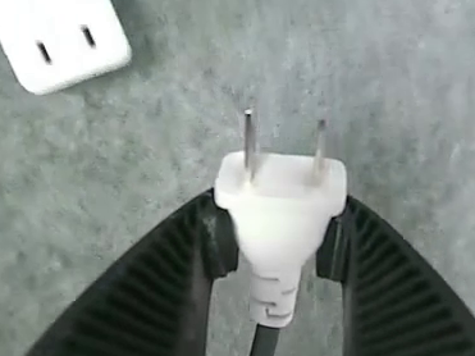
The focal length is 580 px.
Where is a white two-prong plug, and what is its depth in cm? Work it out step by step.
Pixel: (278, 195)
Edges: (213, 190), (321, 240)
Apparent span = √((321 − 213)² + (240 − 190)²) = 119 px
Real span ≈ 2.3 cm
Depth = focal length × real span ÷ apparent span = 580 × 2.3 ÷ 119 = 11.2 cm
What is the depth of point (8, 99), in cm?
17.4
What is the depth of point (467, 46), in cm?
22.7
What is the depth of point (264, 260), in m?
0.12
